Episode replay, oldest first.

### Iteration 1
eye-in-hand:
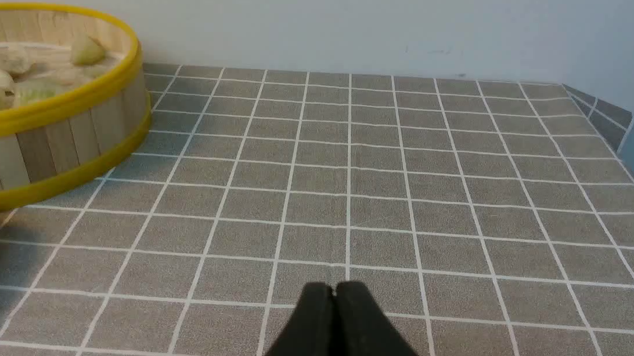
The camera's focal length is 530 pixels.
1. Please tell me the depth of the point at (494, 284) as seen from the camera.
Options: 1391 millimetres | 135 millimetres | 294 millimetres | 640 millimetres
294 millimetres

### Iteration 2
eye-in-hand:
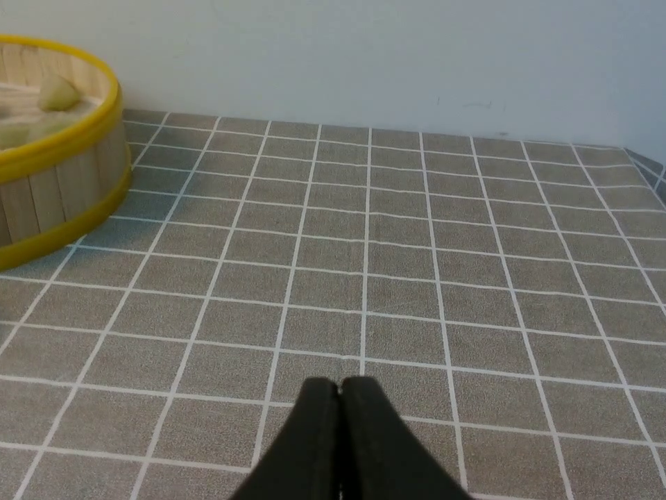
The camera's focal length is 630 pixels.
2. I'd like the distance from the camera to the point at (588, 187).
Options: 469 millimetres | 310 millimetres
469 millimetres
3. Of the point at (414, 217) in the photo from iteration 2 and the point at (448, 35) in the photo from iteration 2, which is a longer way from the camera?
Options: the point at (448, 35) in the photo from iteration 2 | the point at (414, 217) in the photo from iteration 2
the point at (448, 35) in the photo from iteration 2
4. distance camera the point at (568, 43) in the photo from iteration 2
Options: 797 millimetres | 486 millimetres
486 millimetres
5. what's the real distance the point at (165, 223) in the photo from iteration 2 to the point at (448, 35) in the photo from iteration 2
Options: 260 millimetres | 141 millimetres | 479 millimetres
260 millimetres
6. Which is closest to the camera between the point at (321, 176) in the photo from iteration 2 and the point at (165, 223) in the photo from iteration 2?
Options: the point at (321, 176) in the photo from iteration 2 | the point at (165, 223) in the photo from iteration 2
the point at (165, 223) in the photo from iteration 2
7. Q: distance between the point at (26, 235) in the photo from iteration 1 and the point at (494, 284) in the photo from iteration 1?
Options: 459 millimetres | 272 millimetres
272 millimetres
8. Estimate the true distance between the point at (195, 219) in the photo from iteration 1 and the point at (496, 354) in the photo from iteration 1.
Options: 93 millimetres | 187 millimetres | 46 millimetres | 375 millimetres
187 millimetres
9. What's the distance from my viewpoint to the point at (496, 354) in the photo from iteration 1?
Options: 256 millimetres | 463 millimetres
256 millimetres
